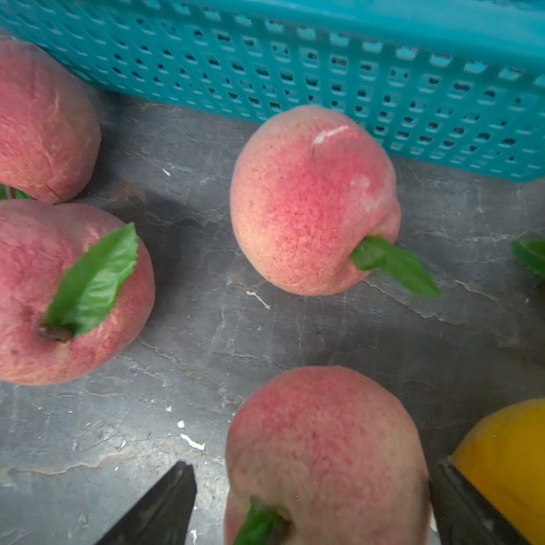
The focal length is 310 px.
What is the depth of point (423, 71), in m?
0.10
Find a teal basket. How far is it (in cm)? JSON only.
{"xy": [518, 91], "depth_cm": 10.0}
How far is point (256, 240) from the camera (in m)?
0.12
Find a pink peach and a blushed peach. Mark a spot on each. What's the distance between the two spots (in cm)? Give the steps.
Pink peach: pixel (312, 197), depth ≈ 10.2 cm
Blushed peach: pixel (0, 254), depth ≈ 10.1 cm
Gap in the image plane ≈ 10.5 cm
Depth gap = 10.2 − 10.1 = 0.1 cm
Straight-line distance = √(gap in the image plane² + depth gap²) = √(10.5² + 0.1²) = 10.5 cm
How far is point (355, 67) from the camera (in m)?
0.11
